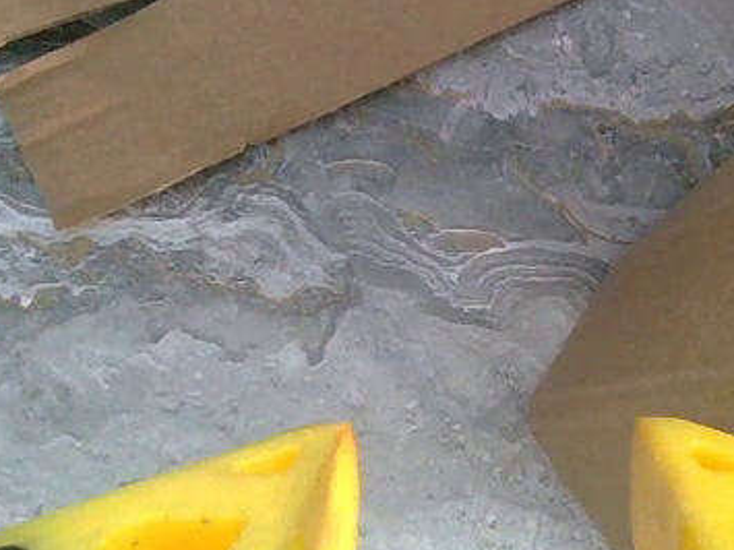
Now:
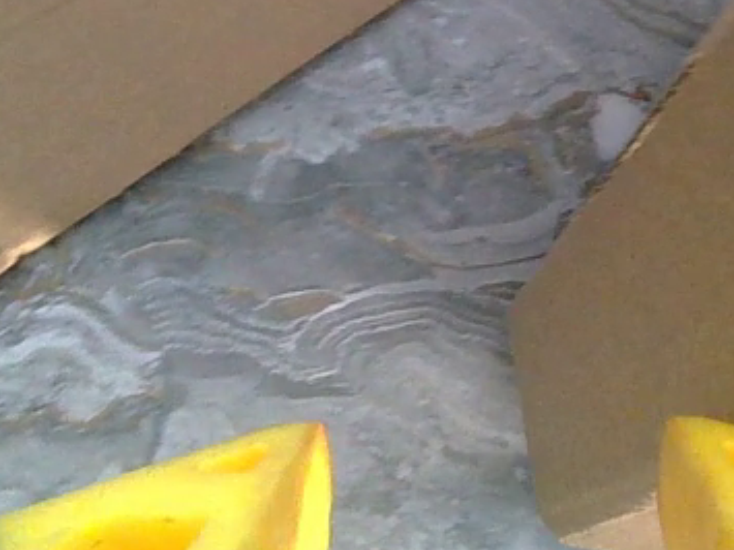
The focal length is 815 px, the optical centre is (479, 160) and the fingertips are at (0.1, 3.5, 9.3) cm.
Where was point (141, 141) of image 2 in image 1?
[359, 69]
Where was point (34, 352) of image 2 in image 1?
[243, 231]
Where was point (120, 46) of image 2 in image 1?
out of view
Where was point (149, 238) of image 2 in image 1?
[351, 155]
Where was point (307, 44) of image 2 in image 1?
[509, 12]
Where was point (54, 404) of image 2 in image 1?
[253, 279]
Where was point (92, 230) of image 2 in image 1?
[304, 137]
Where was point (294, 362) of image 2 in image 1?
[455, 290]
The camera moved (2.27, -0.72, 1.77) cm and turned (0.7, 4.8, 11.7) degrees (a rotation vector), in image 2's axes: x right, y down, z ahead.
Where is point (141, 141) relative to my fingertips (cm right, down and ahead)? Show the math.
Match in image 1: (359, 69)
Lens distortion: small
Without the rotation = (359, 69) rotated by (-0.7, -4.8, -11.7) degrees = (274, 111)
Disparity in x = 274 - 141 = 133 px
Pixels from centre = 274 - 479 = -205 px
Depth = (focal length * move right - pixels from centre * move ahead) / disparity = (815 * 2.27 - (-205) * 1.77) / 133 = (1850.05 - (-362.85)) / 133 = 2212.9 / 133 = 16.6 cm
Right of the camera = (x - centre x) * depth / focal length = (141 - 479) * 16.6 / 815 = -6.9 cm
Down from the camera = (y - centre y) * depth / focal length = (141 - 160) * 16.6 / 815 = -0.4 cm
From the fingertips = (right, down, depth) - fingertips = (-6.9, -0.4, 16.6) - (0.1, 3.5, 9.3) = (-7.0, -3.9, 7.3) cm
If I closed now, would that point be between the fingertips? no
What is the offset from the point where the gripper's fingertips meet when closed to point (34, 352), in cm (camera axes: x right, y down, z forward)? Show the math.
Match in image 1: (243, 231)
Lens distortion: small
Without the rotation = (243, 231) rotated by (-0.7, -4.8, -11.7) degrees = (188, 298)
Disparity in x = 188 - 34 = 154 px
Pixels from centre = 188 - 479 = -291 px
Depth = (focal length * move right - pixels from centre * move ahead) / disparity = (815 * 2.27 - (-291) * 1.77) / 154 = (1850.05 - (-515.07)) / 154 = 2365.12 / 154 = 15.4 cm
Right of the camera ~ -8.6 cm
Down from the camera ~ 3.7 cm
From the fingertips = (right, down, depth) - fingertips = (-8.6, 3.7, 15.4) - (0.1, 3.5, 9.3) = (-8.7, 0.2, 6.1) cm
If I closed now, would that point be between the fingertips? no
